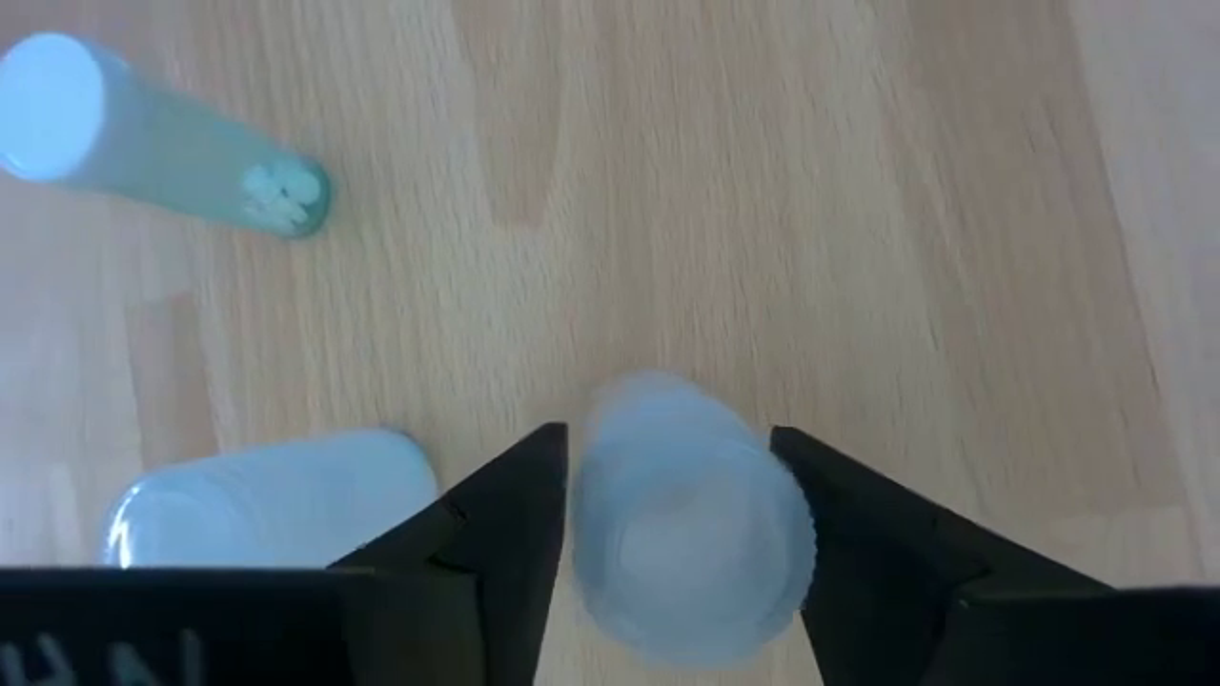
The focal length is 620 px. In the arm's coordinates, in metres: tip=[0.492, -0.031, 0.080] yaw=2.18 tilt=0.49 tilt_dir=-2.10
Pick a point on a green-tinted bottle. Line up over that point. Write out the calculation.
Green-tinted bottle: at (164, 140)
Going straight down, the gripper lands at: (673, 456)
Gap right in the picture ≈ -0.093 m
Gap up in the picture ≈ 0.060 m
Picture right, in the arm's axes = (cos(yaw), sin(yaw)) = (cos(2.18), sin(2.18)) = (-0.572, 0.820)
Picture up, in the arm's axes = (-sin(yaw), cos(yaw)) = (-0.820, -0.572)
Move = gap right × picture right + gap up × picture up = -0.093 × (-0.572, 0.820) + 0.060 × (-0.820, -0.572) = (0.004, -0.111) m
Goal = tip + move = (0.492, -0.031) + (0.004, -0.111) = (0.496, -0.142) m
Length of the move = √(0.004² + (-0.111)²) = 0.111 m
Lined up before moving (within 0.02 m)? 0.111 ≥ 0.02, so no
